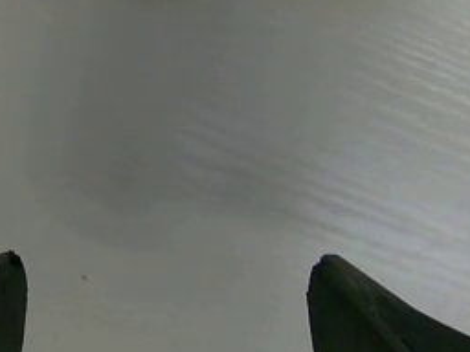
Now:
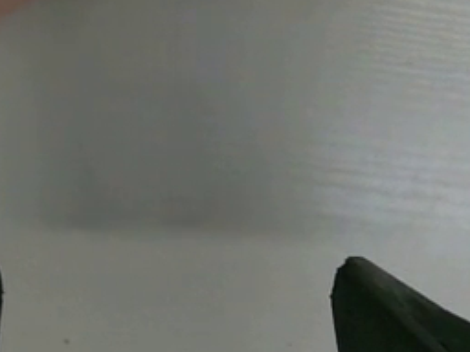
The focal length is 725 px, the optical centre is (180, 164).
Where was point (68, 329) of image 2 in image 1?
[90, 263]
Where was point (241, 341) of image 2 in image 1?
[262, 317]
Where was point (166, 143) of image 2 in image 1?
[252, 97]
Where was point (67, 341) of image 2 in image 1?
[84, 275]
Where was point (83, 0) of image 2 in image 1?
out of view
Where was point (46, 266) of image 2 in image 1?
[88, 193]
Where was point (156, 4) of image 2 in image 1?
out of view
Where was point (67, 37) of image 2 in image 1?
out of view
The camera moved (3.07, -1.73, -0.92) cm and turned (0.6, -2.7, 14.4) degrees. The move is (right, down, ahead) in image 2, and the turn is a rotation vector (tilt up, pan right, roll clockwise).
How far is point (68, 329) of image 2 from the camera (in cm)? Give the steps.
In image 1: (90, 263)
Lens distortion: small
Without the rotation = (90, 263) rotated by (-0.6, 2.7, -14.4) degrees = (152, 285)
Parallax in x = 152 - 68 = 84 px
Pixels from centre = 152 - 180 = -28 px
Depth = (focal length × move right - pixels from centre × move ahead) / parallax = (725 × 3.07 - (-28) × (-0.92)) / 84 = (2225.75 - 25.76) / 84 = 2199.99 / 84 = 26.2 cm
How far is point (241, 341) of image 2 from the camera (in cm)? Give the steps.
In image 1: (262, 317)
Lens distortion: small
Without the rotation = (262, 317) rotated by (-0.6, 2.7, -14.4) degrees = (334, 296)
Parallax in x = 334 - 241 = 93 px
Pixels from centre = 334 - 180 = 154 px
Depth = (focal length × move right - pixels from centre × move ahead) / parallax = (725 × 3.07 - 154 × (-0.92)) / 93 = (2225.75 - (-141.68)) / 93 = 2367.43 / 93 = 25.5 cm
